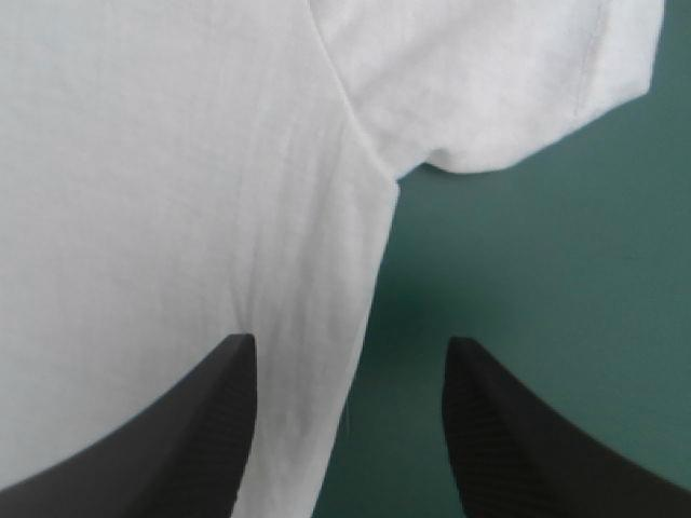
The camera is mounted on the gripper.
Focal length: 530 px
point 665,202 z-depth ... 160 mm
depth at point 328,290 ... 153 mm
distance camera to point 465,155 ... 156 mm
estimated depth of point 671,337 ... 161 mm
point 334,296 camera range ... 153 mm
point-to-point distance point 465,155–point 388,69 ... 34 mm
